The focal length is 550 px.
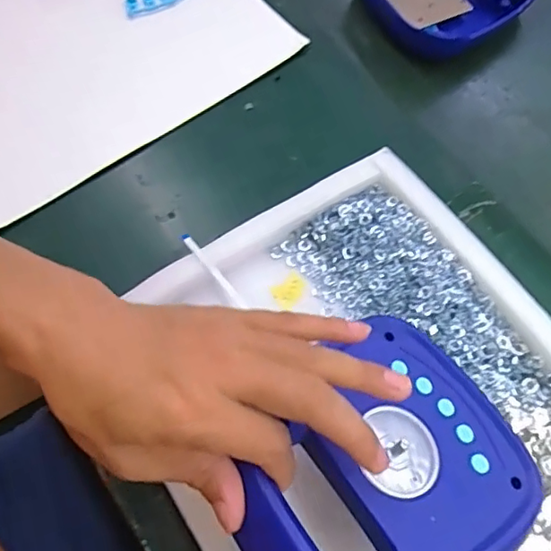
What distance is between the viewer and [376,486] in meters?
0.311

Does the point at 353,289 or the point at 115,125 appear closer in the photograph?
the point at 353,289

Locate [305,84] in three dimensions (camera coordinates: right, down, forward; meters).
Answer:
(0.030, -0.192, 0.537)

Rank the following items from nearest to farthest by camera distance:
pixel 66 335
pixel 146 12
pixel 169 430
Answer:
pixel 169 430 < pixel 66 335 < pixel 146 12

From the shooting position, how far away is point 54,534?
1.749ft

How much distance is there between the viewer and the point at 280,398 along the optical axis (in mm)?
271

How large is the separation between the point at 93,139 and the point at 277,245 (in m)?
0.565

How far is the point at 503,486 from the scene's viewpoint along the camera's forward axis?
32.6cm

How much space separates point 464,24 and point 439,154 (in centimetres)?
17.4

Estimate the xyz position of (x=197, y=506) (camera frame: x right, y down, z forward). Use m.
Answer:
(-0.054, 0.159, 0.389)

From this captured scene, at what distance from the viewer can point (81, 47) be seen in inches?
28.80

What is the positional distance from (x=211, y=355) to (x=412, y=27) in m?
0.447

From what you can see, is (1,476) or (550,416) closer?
(550,416)

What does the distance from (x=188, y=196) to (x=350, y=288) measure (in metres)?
0.184

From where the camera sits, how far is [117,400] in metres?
0.259

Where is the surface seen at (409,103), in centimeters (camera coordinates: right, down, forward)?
(13.5, -17.3, 53.7)

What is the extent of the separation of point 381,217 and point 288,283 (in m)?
0.095

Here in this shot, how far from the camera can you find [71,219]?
0.499 meters

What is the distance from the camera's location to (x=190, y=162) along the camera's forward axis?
0.520 meters

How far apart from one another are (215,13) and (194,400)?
1.668 ft

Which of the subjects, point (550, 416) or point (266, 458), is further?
point (550, 416)

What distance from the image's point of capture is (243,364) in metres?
0.273

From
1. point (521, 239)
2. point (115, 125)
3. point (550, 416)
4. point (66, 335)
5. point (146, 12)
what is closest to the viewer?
point (66, 335)
